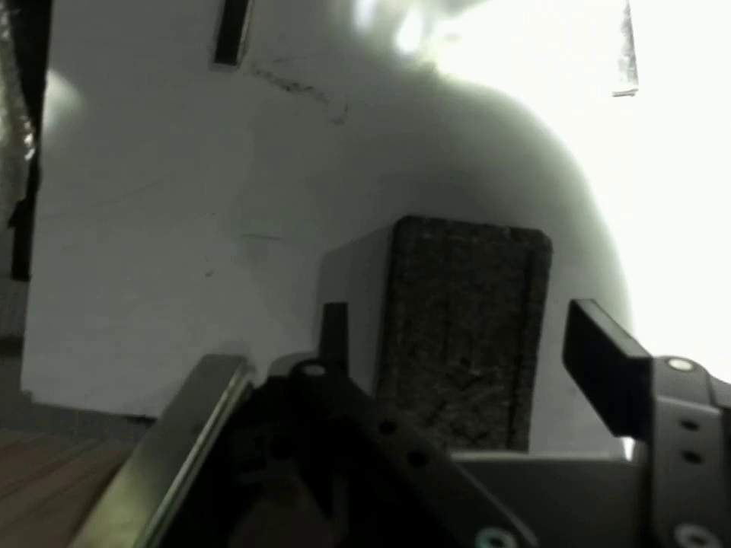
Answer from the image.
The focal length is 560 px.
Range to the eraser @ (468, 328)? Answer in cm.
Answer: About 19.7 cm
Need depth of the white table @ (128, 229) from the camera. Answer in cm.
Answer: About 20.9 cm
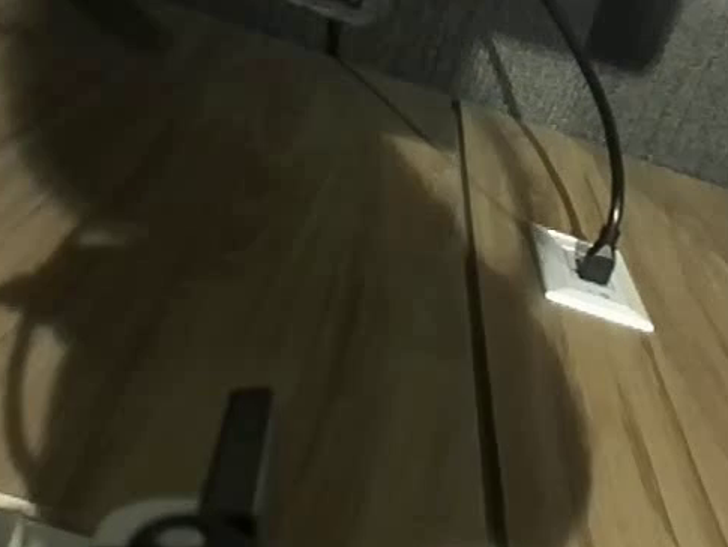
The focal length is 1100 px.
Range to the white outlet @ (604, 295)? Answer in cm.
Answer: About 78.3 cm
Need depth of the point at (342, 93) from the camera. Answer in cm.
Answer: About 108.7 cm
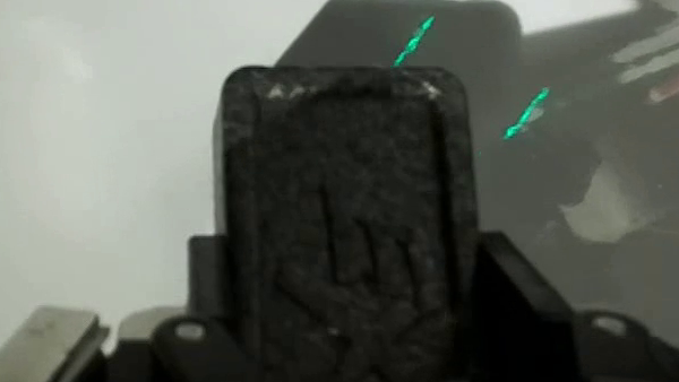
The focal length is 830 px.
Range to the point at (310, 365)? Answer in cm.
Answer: About 14.8 cm
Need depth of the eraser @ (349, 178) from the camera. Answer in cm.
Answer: About 16.2 cm
